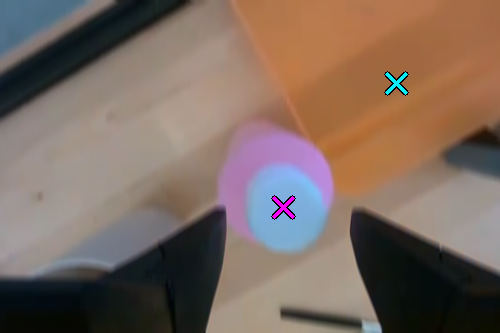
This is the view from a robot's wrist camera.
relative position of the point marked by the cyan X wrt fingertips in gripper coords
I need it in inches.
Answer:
right: 4.2 in; up: 1.5 in; forward: 6.6 in
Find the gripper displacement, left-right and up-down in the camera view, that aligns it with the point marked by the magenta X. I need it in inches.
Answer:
left: 0.1 in; up: 0.4 in
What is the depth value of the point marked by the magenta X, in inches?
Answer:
3.9 in
